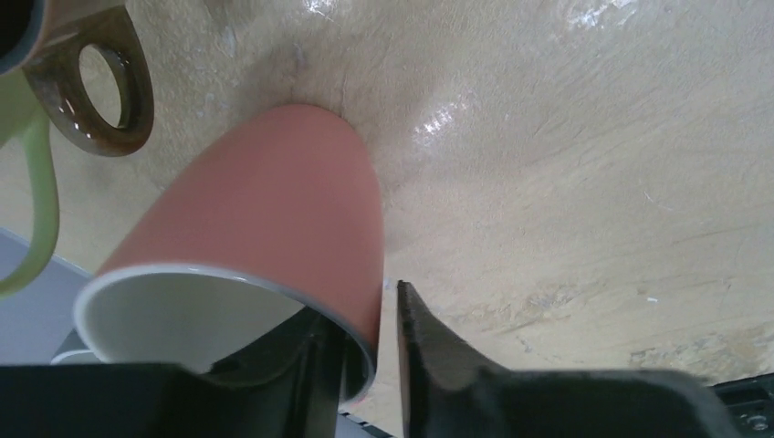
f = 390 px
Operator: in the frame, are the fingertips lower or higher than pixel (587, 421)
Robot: Higher
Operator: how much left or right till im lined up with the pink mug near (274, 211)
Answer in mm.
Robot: 23 mm to the left
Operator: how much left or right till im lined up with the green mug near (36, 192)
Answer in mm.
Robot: 135 mm to the left
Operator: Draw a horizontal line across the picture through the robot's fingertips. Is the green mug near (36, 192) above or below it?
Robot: Above
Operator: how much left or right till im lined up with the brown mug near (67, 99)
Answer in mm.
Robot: 68 mm to the left
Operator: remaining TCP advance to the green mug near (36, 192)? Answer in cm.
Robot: About 3.3 cm
